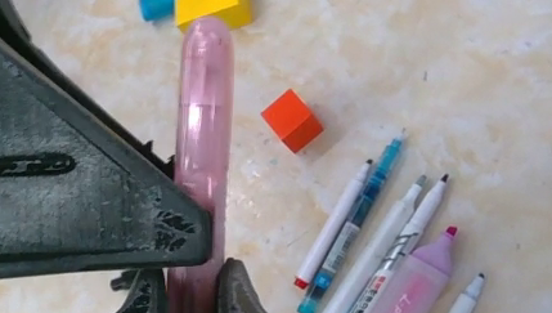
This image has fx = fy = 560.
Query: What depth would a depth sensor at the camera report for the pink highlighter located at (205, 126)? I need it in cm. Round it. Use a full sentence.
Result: Measured from the camera, the pink highlighter located at (205, 126) is 13 centimeters away.
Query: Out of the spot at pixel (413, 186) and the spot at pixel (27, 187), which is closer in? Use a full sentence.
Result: Looking at the spot at pixel (413, 186) and the spot at pixel (27, 187), the camera sits closer to the spot at pixel (27, 187).
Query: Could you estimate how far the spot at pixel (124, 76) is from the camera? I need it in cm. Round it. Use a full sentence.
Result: The depth of the spot at pixel (124, 76) is 44 centimeters.
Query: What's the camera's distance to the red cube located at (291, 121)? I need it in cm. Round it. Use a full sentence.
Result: The red cube located at (291, 121) appears at a camera distance of 34 centimeters.
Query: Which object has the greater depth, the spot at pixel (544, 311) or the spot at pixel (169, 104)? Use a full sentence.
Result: For the spot at pixel (544, 311) versus the spot at pixel (169, 104), the deeper object is the spot at pixel (169, 104).
